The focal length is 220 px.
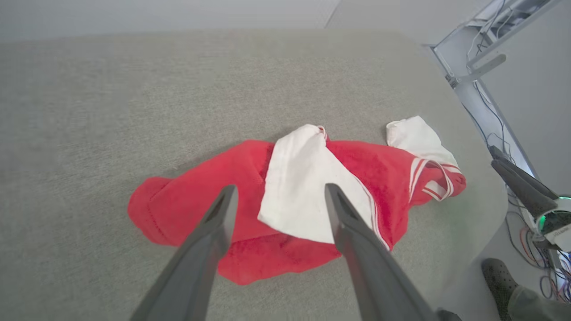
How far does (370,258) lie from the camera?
6.4 cm

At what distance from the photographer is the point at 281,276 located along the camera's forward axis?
0.726 feet

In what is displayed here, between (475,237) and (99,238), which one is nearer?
(99,238)

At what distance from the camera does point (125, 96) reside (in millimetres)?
231

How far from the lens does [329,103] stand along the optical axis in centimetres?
32.3

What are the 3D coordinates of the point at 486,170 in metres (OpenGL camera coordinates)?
(0.420, -0.036, -0.437)

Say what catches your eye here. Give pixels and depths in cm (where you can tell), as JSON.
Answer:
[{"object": "white sleeve", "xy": [298, 187]}, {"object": "garment", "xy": [187, 201], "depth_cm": 16.6}, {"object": "dark shoe", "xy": [497, 277]}]

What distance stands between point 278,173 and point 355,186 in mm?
75

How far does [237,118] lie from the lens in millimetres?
262

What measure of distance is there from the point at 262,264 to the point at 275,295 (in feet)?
0.174

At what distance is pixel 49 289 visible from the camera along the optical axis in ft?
0.513

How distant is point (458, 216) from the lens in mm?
362

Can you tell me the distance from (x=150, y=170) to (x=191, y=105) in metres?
0.086

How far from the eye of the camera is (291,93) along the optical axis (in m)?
0.305

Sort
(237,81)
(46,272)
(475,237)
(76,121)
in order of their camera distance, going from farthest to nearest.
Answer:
(475,237) → (237,81) → (76,121) → (46,272)

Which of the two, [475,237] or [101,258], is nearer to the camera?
[101,258]

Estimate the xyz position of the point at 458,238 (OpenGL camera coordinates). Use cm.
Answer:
(28.8, -14.1, -34.8)

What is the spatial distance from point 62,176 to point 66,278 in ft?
0.282
